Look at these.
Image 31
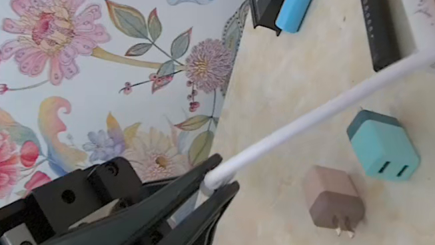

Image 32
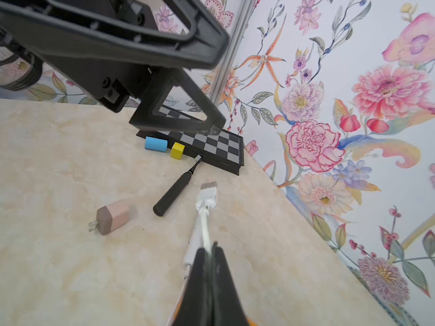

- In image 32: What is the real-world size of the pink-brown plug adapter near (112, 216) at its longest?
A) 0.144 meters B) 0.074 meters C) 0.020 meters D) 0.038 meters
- B
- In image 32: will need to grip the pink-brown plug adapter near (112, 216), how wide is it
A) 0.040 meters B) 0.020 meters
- A
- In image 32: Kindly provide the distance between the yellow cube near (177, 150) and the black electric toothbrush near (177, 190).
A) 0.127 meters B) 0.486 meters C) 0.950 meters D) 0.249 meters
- A
